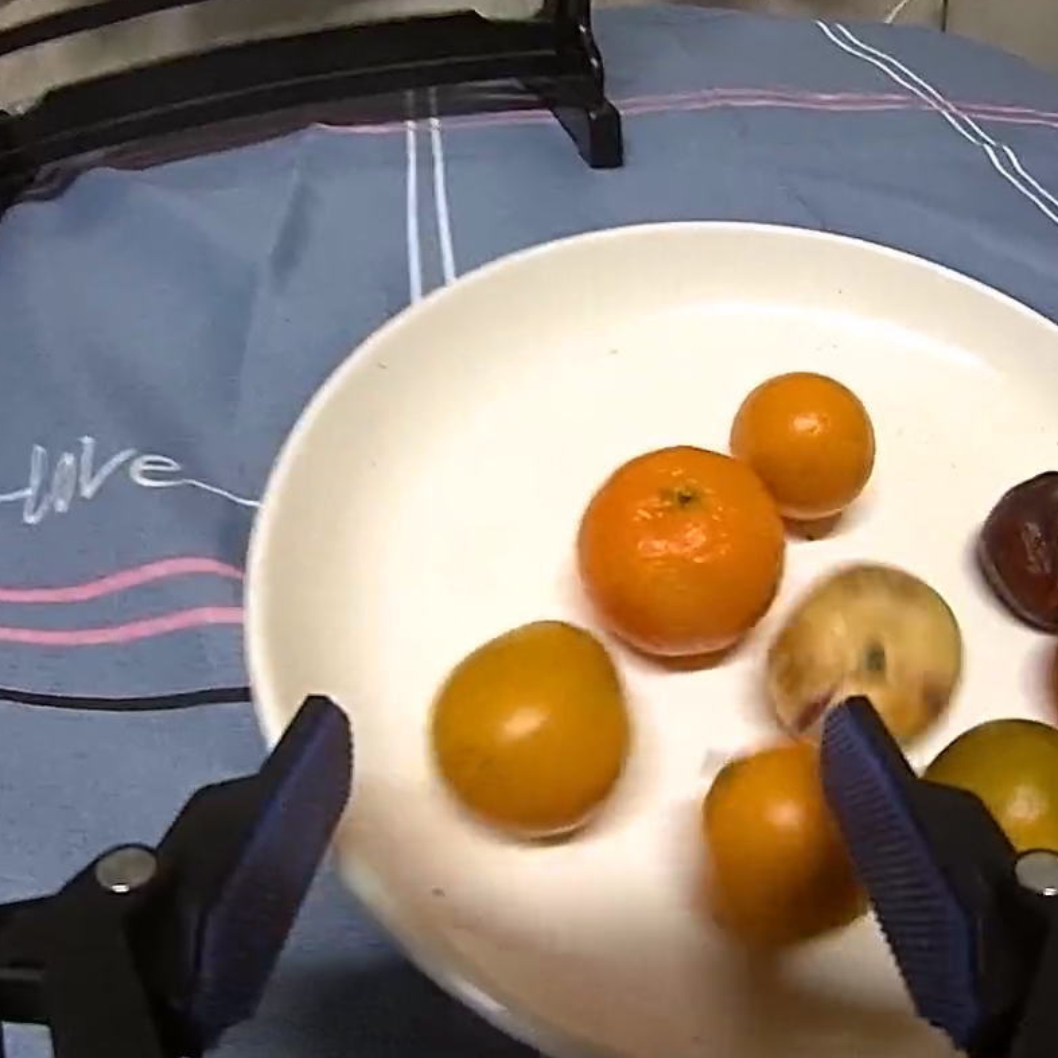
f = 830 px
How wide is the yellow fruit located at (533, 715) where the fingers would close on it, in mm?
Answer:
Maybe 35 mm.
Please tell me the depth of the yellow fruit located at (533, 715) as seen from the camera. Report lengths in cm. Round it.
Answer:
The depth is 14 cm.
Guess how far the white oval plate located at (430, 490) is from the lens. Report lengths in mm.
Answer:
I'd estimate 211 mm.
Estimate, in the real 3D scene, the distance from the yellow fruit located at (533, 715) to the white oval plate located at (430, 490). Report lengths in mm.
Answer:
89 mm or so.
